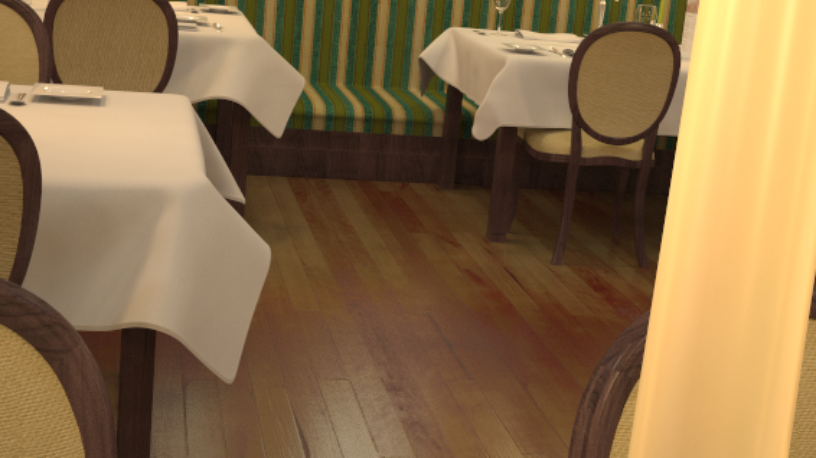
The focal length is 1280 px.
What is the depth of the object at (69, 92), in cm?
304.7
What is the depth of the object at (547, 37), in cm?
577.9
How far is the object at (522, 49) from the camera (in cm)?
514.5
